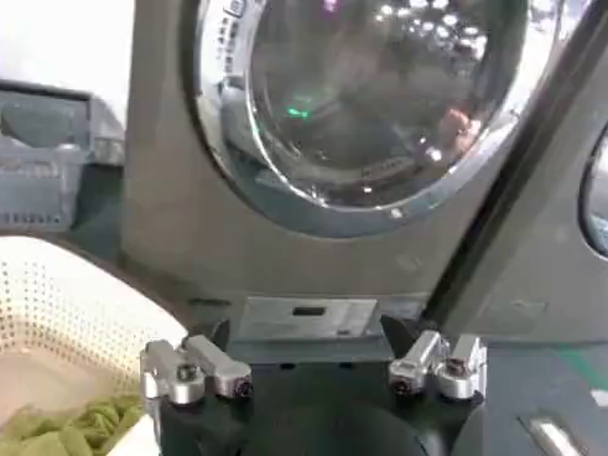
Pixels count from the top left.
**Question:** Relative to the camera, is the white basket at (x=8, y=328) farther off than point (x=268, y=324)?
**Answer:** Nope

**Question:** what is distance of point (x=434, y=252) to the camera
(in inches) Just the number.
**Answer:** 34.1

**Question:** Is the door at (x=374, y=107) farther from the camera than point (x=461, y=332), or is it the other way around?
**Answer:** point (x=461, y=332)

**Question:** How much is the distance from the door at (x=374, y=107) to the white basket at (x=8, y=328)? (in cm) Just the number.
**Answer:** 67.6

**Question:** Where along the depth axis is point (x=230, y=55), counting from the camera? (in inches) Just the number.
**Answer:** 20.0

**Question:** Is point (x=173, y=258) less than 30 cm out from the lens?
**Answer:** Nope

